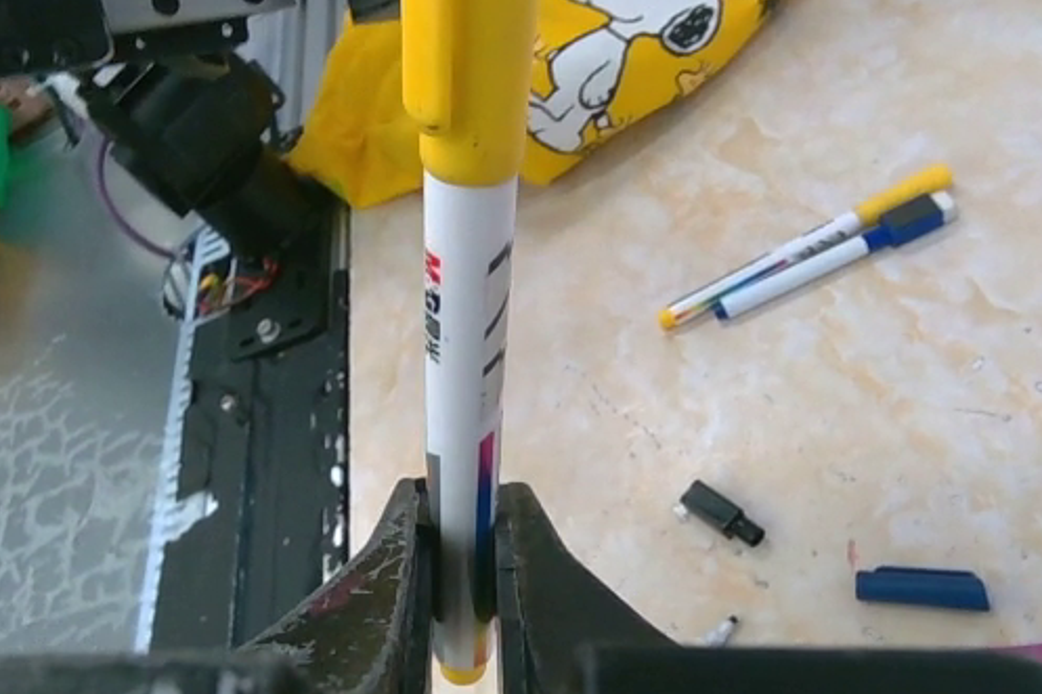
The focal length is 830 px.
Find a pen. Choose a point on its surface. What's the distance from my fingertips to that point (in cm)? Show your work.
Where the fingertips would meet: at (478, 496), depth ≈ 14.9 cm
Pen: at (929, 179), depth ≈ 35.9 cm
Ahead = object depth - fingertip depth = 35.9 - 14.9 = 21.0 cm
Right of the fingertips ≈ 19.4 cm
Down from the fingertips ≈ -11.1 cm
Total distance = √(ahead² + right² + down²) = √(21.0² + 19.4² + (-11.1)²) = 30.7 cm
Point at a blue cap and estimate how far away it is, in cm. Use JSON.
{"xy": [898, 586], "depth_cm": 28.6}
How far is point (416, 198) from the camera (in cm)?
52.0
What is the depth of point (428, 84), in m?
0.077
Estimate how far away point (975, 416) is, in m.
0.312
